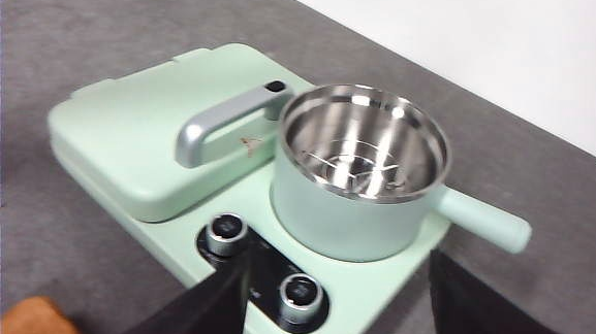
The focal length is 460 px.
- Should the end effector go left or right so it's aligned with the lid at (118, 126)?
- Left
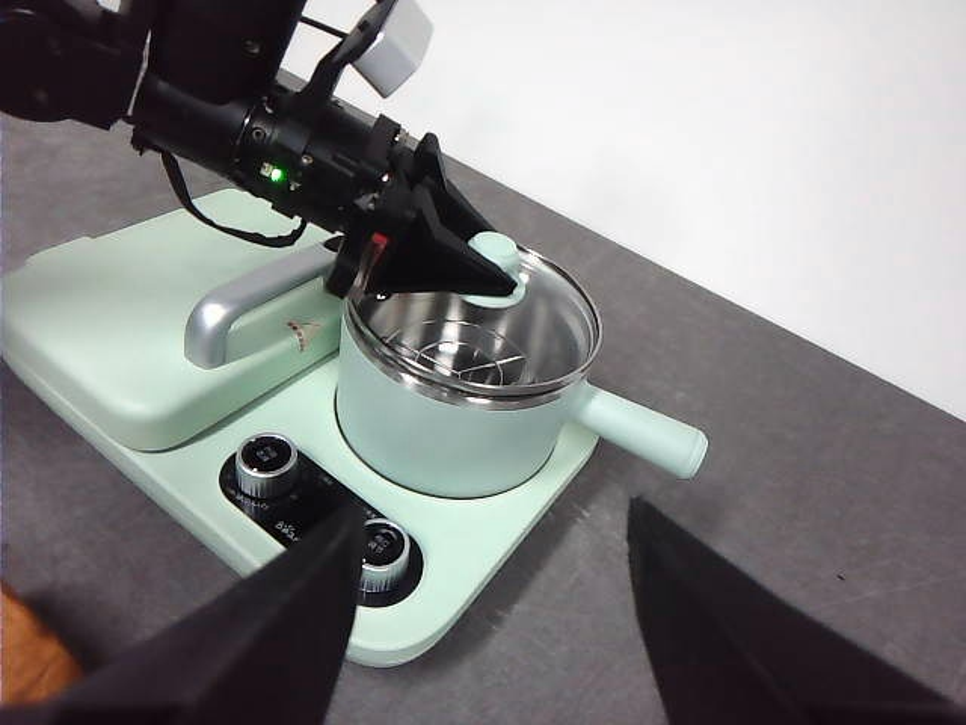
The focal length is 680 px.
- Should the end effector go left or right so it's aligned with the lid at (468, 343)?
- Left
